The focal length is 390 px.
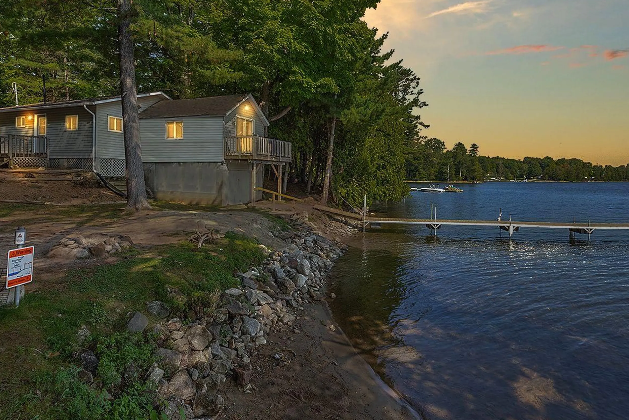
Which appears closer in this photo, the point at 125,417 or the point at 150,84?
the point at 125,417

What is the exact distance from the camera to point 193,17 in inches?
977

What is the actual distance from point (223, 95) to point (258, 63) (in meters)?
4.84

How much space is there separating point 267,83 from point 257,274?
18.7 metres

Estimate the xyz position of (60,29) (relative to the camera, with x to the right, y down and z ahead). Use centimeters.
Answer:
(-1032, -742, 1580)

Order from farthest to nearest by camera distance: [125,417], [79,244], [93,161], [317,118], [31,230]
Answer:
[317,118] → [93,161] → [31,230] → [79,244] → [125,417]

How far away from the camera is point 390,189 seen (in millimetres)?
41774

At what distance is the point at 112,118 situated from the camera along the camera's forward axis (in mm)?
25845

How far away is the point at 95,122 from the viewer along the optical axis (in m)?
24.7

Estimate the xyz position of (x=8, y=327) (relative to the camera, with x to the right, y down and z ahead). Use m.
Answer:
(-4.68, 1.77, 6.39)

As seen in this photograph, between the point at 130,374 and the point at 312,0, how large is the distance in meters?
23.2

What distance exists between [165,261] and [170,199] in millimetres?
16395

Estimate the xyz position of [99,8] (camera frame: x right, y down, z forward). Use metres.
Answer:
(-8.37, -7.93, 14.96)

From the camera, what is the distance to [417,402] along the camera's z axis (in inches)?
332

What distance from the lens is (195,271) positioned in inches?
414

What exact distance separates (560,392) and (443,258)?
13571 mm

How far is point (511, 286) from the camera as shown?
664 inches

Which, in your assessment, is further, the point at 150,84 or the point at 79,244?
the point at 150,84

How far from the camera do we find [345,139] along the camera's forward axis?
116 feet

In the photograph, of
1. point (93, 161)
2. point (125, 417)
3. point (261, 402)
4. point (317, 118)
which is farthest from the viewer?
point (317, 118)

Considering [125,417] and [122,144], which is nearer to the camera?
[125,417]

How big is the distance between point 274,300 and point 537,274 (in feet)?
47.4

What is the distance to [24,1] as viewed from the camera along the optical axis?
12615 millimetres
